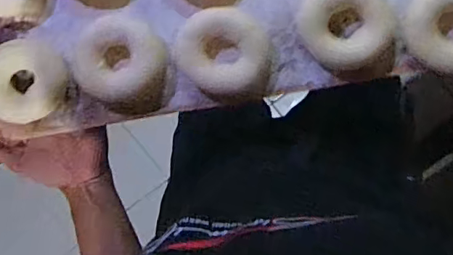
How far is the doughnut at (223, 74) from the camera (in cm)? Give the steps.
Edges: (173, 52), (273, 52)
Actual size: about 9.7 cm
Size in pixels = 273 - 173 = 100 px
Focal length: about 500 px
Depth = focal length * actual size / size in pixels = 500 * 9.7 / 100 = 48.5 cm
